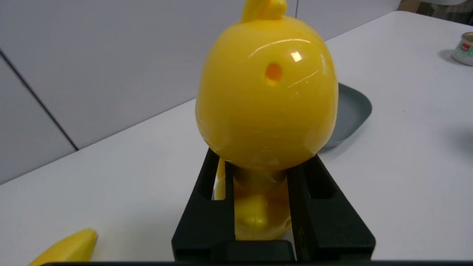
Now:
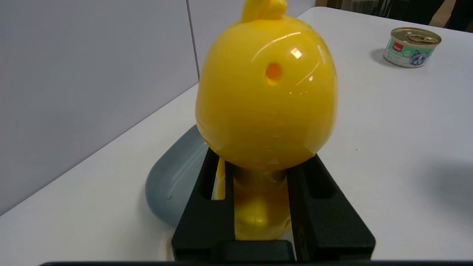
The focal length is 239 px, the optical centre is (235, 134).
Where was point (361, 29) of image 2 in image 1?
[437, 32]
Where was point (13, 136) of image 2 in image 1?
[188, 63]
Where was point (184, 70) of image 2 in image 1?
hidden
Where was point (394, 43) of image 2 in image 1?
[462, 44]
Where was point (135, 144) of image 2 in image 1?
hidden
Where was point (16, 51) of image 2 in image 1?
[205, 15]
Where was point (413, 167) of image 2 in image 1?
[446, 129]
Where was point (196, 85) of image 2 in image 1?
hidden
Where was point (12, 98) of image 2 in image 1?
[195, 41]
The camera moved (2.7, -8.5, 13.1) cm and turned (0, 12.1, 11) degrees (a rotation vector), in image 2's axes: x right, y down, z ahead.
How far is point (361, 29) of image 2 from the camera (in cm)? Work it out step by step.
In image 1: (437, 32)
Lens distortion: small
Corrected for the turn = (437, 32) rotated by (0, -12.1, -11) degrees = (344, 17)
Shift in x = 344 - 361 = -17 px
Pixels from centre = 344 - 235 = 109 px
Depth = (focal length * move right - pixels from centre * move ahead) / shift = (239 * 2.7 - 109 * 13.1) / (-17) = (645.3 - 1427.9) / (-17) = -782.6 / (-17) = 46.0 cm
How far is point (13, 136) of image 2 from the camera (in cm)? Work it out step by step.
In image 1: (188, 63)
Lens distortion: small
Corrected for the turn = (188, 63) rotated by (0, -12.1, -11) degrees = (119, 74)
Shift in x = 119 - 13 = 106 px
Pixels from centre = 119 - 235 = -116 px
Depth = (focal length * move right - pixels from centre * move ahead) / shift = (239 * 2.7 - (-116) * 13.1) / 106 = (645.3 - (-1519.6)) / 106 = 2164.9 / 106 = 20.4 cm
